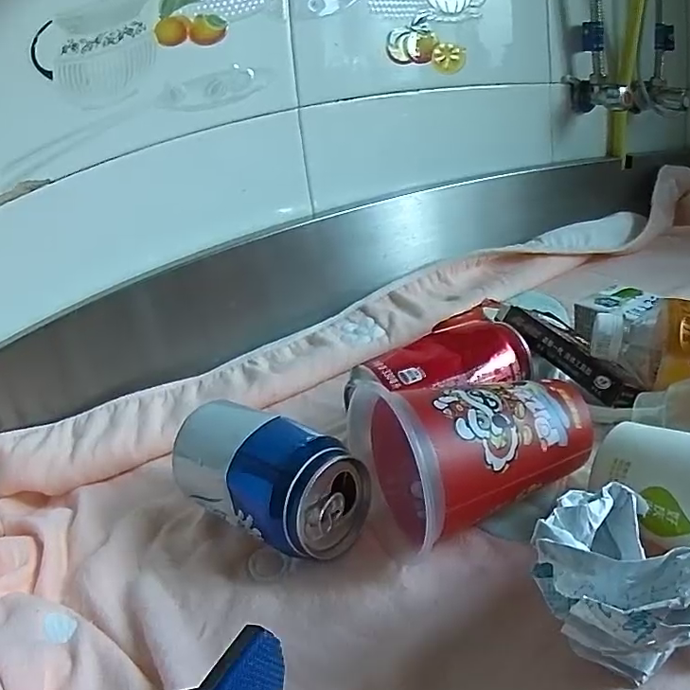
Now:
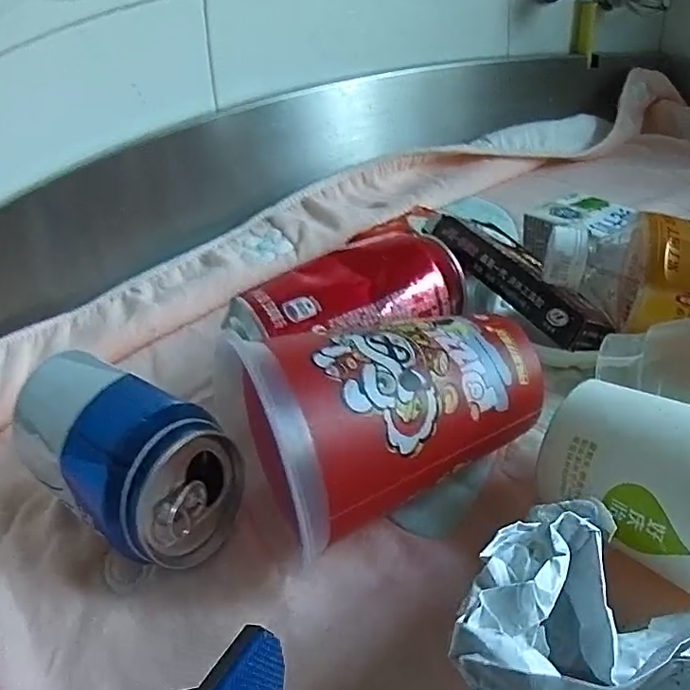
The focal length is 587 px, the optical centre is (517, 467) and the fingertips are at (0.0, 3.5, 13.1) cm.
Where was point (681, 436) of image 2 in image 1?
out of view
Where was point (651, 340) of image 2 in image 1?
[671, 394]
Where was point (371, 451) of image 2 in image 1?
[474, 467]
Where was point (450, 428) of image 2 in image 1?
[527, 455]
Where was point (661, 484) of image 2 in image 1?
[676, 485]
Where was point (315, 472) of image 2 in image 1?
[438, 479]
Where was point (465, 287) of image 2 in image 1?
[531, 362]
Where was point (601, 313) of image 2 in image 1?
[635, 378]
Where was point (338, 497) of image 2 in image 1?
[451, 499]
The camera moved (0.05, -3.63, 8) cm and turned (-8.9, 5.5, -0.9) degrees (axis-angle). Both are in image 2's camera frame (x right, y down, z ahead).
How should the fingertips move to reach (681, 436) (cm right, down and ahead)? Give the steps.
Same point in image 1: out of view, so can't triangulate
Depth ~ 18.1 cm
Right of the camera = (x - centre x) * depth / focal length = (681 - 517) * 18.1 / 587 = 5.1 cm
Down from the camera = (y - centre y) * depth / focal length = (436 - 467) * 18.1 / 587 = -1.0 cm
From the fingertips = (right, down, depth) - fingertips = (5.1, -1.0, 18.1) - (0.0, 3.5, 13.1) = (5.1, -4.5, 5.0) cm
Between the fingers? no
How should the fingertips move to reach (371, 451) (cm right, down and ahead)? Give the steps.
Same point in image 1: (474, 467)
Lens distortion: small
Corrected for the turn = (474, 467) rotated by (8.9, -5.5, 0.9) degrees = (417, 373)
Disparity in y = 373 - 451 = -78 px
Pixels from centre = 373 - 467 = -94 px
Depth = (focal length * move down - pixels from centre * move ahead) / disparity = (587 * (-3.63) - (-94) * 8) / (-78) = (-2130.81 - (-752)) / (-78) = -1378.81 / (-78) = 17.7 cm
Right of the camera = (x - centre x) * depth / focal length = (371 - 517) * 17.7 / 587 = -4.4 cm
Down from the camera = (y - centre y) * depth / focal length = (451 - 467) * 17.7 / 587 = -0.5 cm
From the fingertips = (right, down, depth) - fingertips = (-4.4, -0.5, 17.7) - (0.0, 3.5, 13.1) = (-4.4, -4.0, 4.6) cm
Between the fingers? no
